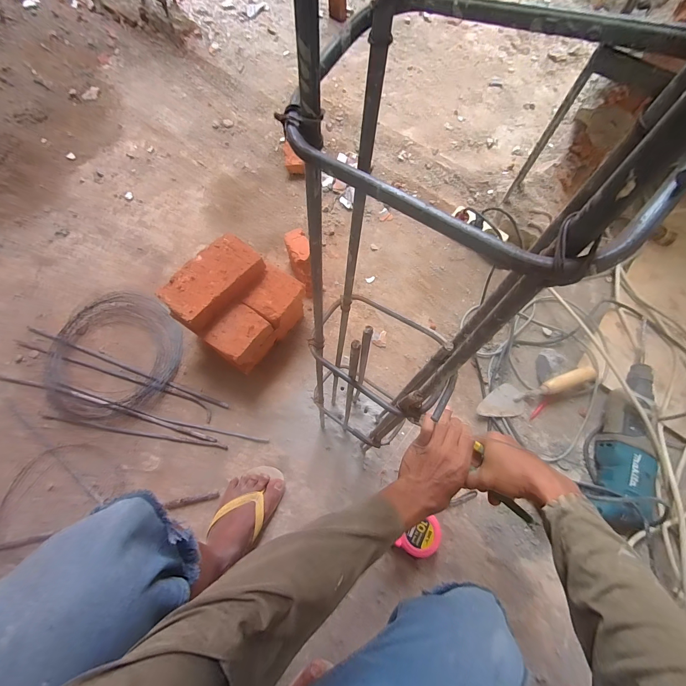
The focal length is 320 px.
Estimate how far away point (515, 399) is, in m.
0.69
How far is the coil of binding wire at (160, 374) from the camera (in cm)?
75.2
